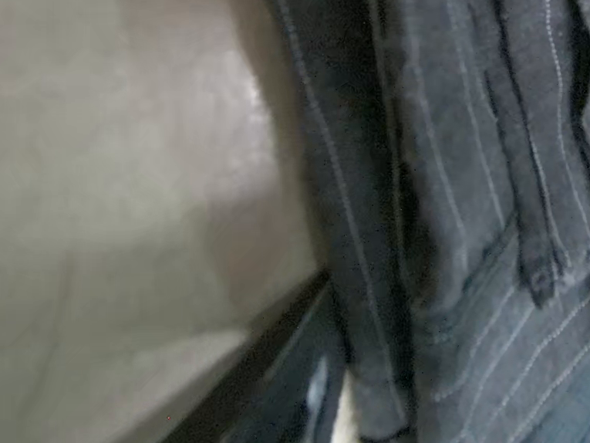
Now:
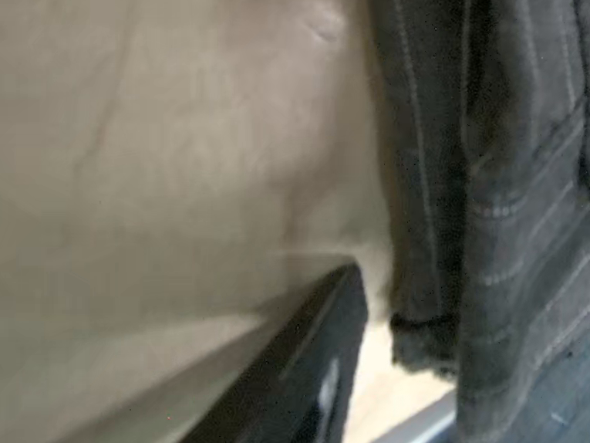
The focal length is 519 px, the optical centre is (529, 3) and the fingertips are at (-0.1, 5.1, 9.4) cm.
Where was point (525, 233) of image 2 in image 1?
[467, 348]
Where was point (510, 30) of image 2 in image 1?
[430, 206]
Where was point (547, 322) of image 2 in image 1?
[506, 416]
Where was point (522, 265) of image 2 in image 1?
[469, 375]
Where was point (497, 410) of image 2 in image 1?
out of view
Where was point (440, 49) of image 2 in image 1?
[377, 210]
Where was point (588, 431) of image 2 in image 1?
out of view
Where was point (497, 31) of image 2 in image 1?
[420, 208]
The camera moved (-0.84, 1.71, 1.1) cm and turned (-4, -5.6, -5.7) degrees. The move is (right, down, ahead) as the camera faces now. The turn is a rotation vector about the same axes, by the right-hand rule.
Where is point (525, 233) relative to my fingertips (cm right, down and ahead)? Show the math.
Same point in image 1: (467, 348)
Lens distortion: small, but non-square pixels can throw off triangulation
Depth ≈ 8.8 cm
Right of the camera ≈ -0.1 cm
Down from the camera ≈ 3.7 cm
From the fingertips = (right, down, depth) − fingertips = (-0.1, 3.7, 8.8) − (-0.1, 5.1, 9.4) = (0.0, -1.4, -0.6) cm
Would closing now pinch that exact spot? maybe
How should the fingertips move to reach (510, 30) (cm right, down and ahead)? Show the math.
Same point in image 1: (430, 206)
Lens distortion: small, but non-square pixels can throw off triangulation
Depth ≈ 7.6 cm
Right of the camera = (x − centre x) × depth / focal length = (510 − 529) × 7.6 / 519 = -0.3 cm
Down from the camera = (y − centre y) × depth / focal length = (30 − 3) × 7.6 / 519 = 0.4 cm
From the fingertips = (right, down, depth) − fingertips = (-0.3, 0.4, 7.6) − (-0.1, 5.1, 9.4) = (-0.2, -4.7, -1.8) cm
Would closing now pinch that exact spot? no
